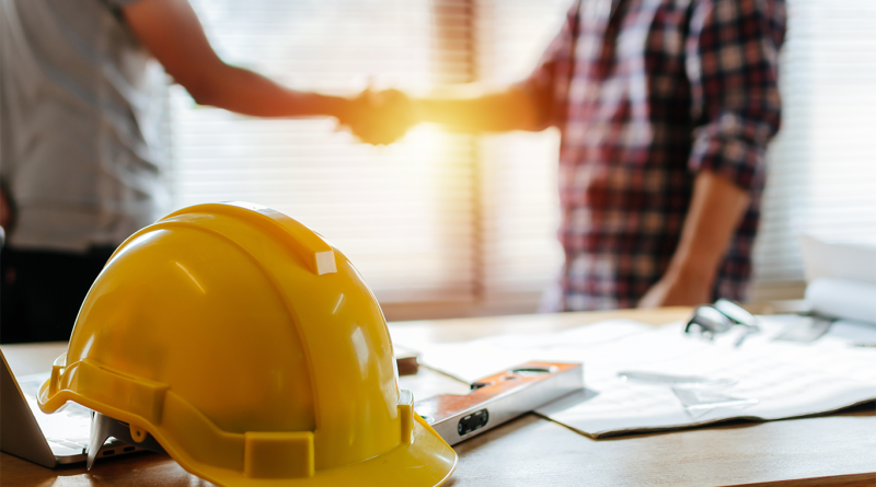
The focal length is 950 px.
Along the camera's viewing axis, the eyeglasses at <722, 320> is 71 in out.
